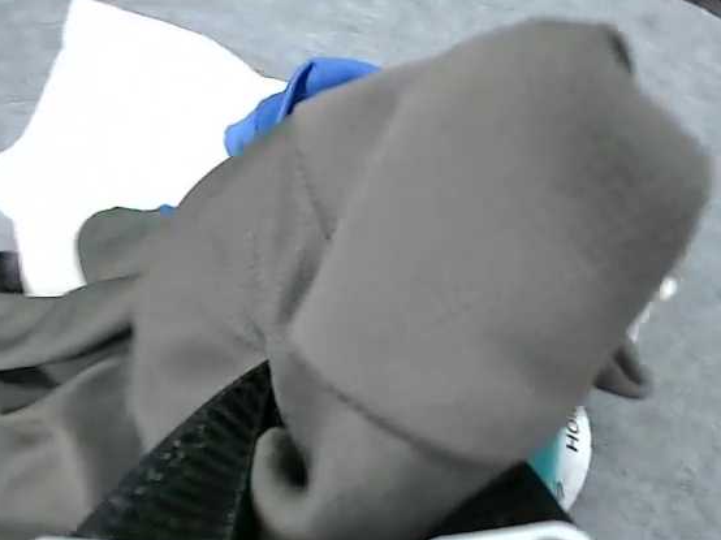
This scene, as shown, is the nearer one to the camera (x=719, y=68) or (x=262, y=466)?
(x=262, y=466)

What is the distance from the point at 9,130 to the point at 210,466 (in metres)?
0.29

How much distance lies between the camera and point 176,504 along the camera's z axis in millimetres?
86

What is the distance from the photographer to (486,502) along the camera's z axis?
0.284 ft

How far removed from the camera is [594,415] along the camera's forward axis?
0.28 m

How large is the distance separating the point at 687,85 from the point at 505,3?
104 millimetres

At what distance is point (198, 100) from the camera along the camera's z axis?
12.30 inches

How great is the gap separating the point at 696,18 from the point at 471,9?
0.392ft

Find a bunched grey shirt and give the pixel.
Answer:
(474, 230)

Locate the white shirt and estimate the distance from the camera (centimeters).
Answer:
(120,126), 30.8 centimeters

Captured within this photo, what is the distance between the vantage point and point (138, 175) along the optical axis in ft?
0.99

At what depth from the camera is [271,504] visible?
0.09 meters

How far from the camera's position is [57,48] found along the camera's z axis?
0.32 metres

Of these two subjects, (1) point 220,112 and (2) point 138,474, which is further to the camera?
(1) point 220,112

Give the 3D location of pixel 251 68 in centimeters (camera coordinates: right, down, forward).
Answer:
(-5.8, -10.8, 31.9)

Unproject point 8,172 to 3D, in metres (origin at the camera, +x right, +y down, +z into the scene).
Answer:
(-0.180, -0.050, 0.302)

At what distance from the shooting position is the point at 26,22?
1.042 feet

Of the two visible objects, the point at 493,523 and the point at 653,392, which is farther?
the point at 653,392
